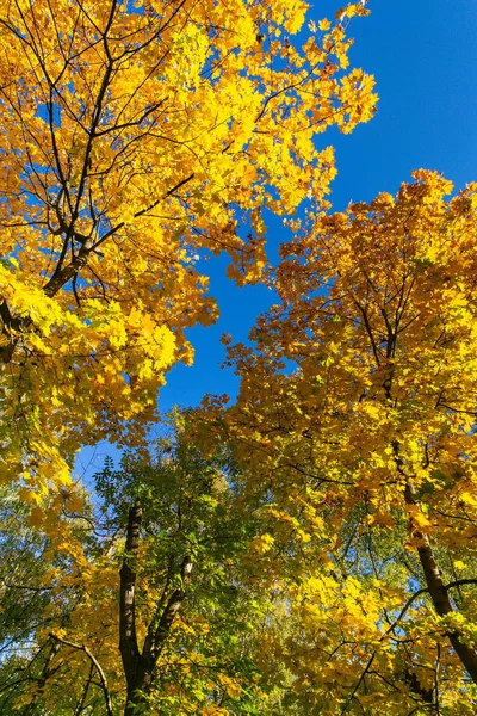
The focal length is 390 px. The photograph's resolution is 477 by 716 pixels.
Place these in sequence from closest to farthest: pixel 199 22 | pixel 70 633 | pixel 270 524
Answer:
pixel 199 22, pixel 270 524, pixel 70 633

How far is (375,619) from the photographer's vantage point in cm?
394

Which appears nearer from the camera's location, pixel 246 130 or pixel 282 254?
pixel 246 130

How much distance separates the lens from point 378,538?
8125 millimetres

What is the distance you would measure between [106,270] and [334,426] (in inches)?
122

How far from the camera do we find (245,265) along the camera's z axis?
13.0ft

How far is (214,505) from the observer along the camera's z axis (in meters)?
6.11

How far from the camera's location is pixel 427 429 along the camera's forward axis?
3975 mm

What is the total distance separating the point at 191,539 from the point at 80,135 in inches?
190

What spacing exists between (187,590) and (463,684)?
3.77m

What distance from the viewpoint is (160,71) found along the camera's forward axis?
271 cm

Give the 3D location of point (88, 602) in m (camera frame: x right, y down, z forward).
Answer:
(-3.11, 5.07, 8.18)

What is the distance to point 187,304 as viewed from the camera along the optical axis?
403 centimetres

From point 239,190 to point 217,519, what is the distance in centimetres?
491

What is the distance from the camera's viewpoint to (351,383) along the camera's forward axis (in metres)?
4.50

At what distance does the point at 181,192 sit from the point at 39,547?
14064 millimetres

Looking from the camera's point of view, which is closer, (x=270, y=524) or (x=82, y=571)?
(x=270, y=524)

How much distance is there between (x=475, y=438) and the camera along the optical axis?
405cm

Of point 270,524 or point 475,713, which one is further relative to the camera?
point 270,524

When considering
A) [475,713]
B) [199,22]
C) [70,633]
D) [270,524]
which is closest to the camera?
[199,22]

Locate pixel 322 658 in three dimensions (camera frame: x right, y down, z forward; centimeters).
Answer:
(76, 272, 357)

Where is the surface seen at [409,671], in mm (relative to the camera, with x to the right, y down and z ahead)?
(1542, 2822, 3543)

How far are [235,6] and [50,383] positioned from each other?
9.98ft
